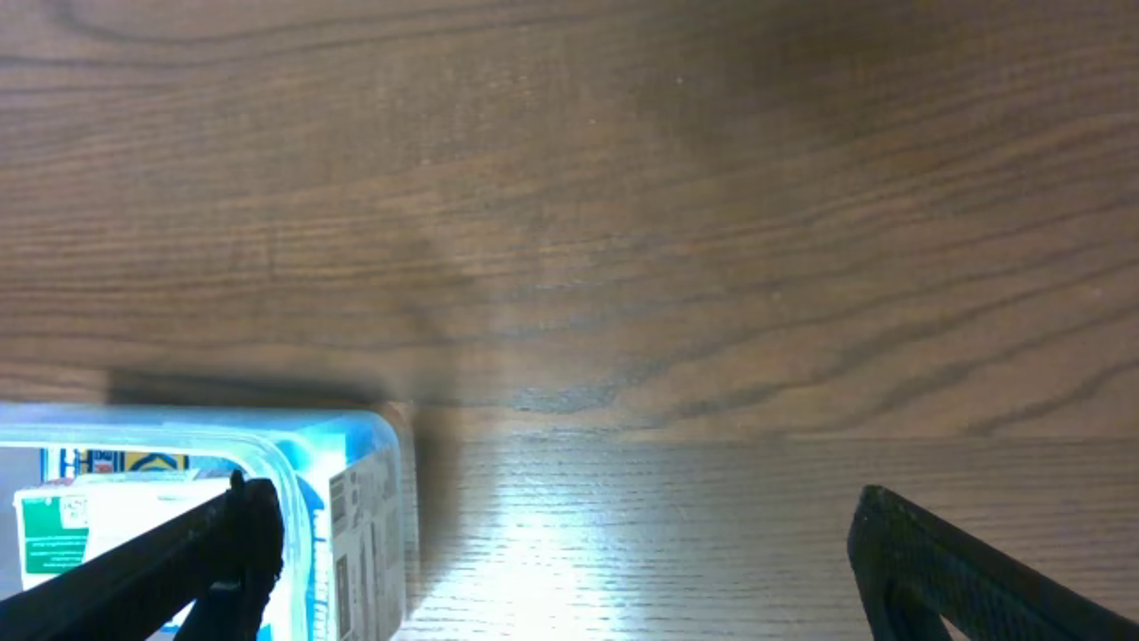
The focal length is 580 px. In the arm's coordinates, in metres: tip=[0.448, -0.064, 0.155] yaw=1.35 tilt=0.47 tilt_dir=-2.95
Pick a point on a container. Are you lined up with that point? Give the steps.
Container: pixel (294, 447)
Where the gripper would land: (640, 396)
Offset right in the picture ≈ -0.127 m
Offset up in the picture ≈ -0.015 m
Picture right, in the arm's axes = (cos(yaw), sin(yaw)) = (cos(1.35), sin(1.35)) = (0.219, 0.976)
Picture up, in the arm's axes = (-sin(yaw), cos(yaw)) = (-0.976, 0.219)
Move = offset right × picture right + offset up × picture up = -0.127 × (0.219, 0.976) + (-0.015) × (-0.976, 0.219) = (-0.013, -0.127) m
Goal = tip + move = (0.448, -0.064) + (-0.013, -0.127) = (0.435, -0.191) m
Distance to move = √((-0.013)² + (-0.127)²) = 0.128 m
Lined up (within 0.02 m)? 0.128 ≥ 0.02, so no
